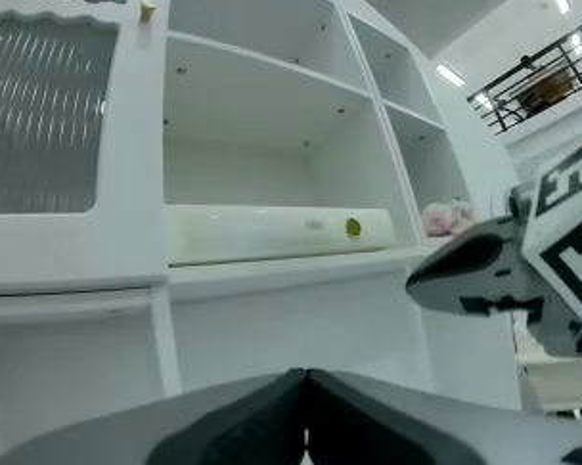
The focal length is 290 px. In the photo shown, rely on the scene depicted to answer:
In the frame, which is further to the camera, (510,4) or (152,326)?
(510,4)

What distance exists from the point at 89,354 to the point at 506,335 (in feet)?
2.699

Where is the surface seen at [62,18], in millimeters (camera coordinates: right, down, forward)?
(-259, -238, 228)

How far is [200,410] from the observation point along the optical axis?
3.01 inches

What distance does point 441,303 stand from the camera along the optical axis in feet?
0.716

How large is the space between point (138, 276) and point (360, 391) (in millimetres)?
198

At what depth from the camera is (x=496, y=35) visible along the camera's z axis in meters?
3.781

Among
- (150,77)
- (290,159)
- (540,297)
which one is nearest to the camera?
(540,297)

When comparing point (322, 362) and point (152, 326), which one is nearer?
point (152, 326)

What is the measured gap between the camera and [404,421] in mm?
67

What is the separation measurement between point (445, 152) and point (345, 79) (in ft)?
1.047

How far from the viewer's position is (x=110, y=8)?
261 mm

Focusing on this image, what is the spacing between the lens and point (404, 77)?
0.748 metres

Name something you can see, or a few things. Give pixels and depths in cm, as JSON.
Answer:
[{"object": "pale strip", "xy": [263, 236], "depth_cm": 30.2}]

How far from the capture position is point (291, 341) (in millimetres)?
542

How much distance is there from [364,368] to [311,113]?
0.566 metres

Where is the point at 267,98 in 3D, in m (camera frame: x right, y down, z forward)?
(-0.042, -0.233, 0.472)

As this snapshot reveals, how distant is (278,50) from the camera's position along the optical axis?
2.257ft
